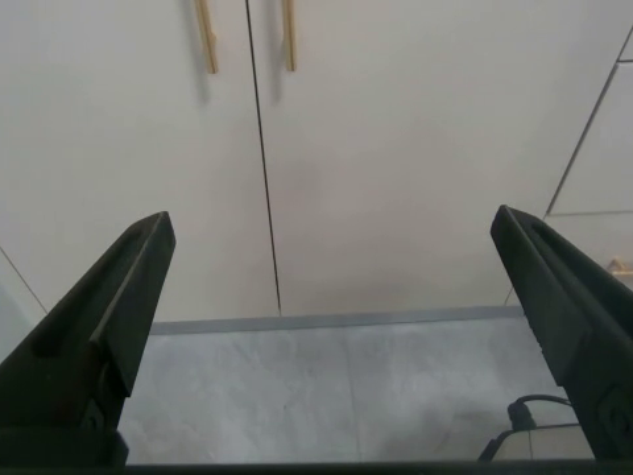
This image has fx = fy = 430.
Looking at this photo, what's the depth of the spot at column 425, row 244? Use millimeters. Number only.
657
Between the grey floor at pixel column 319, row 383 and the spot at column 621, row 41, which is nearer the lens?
spot at column 621, row 41
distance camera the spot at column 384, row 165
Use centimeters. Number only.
55.5
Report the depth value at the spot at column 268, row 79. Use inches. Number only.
18.4
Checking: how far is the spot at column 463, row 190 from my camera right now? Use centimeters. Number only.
59.1
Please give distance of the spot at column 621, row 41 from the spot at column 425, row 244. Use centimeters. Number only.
33.5
